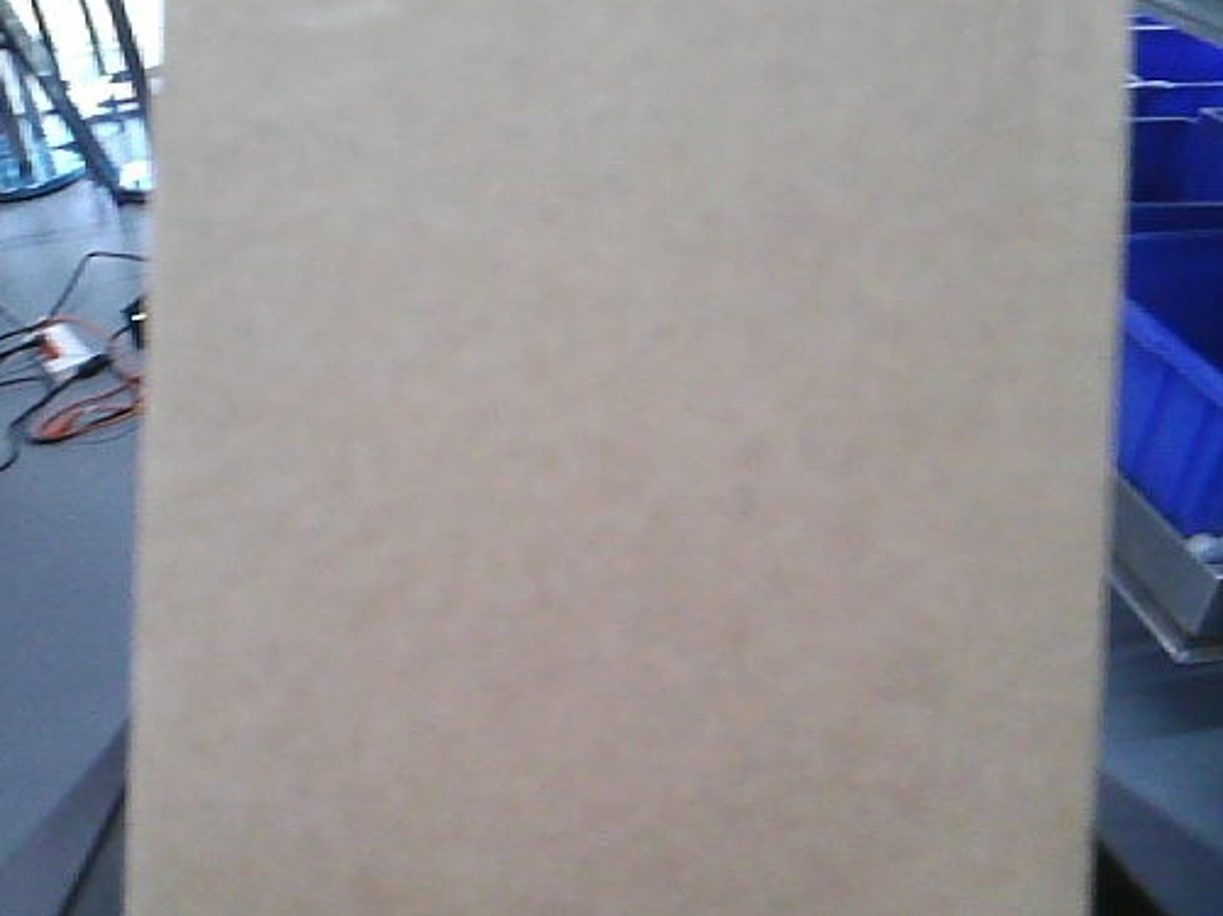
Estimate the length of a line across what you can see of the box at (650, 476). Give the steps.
Physical size ~ 5.7 cm
Edge pixels: (142, 459), (1106, 493)
Size in the image = sqrt((1106 - 142)**2 + (493 - 459)**2) = 965 px
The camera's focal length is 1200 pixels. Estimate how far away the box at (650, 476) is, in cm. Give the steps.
Distance from the camera = focal length * physical size / size in the image = 1200 * 5.7 / 965 = 7.1 cm
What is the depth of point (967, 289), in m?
0.07
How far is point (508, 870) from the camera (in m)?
0.07
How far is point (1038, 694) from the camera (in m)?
0.07
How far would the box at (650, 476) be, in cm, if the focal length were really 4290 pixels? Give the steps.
Distance from the camera = focal length * physical size / size in the image = 4290 * 5.7 / 965 = 25.3 cm
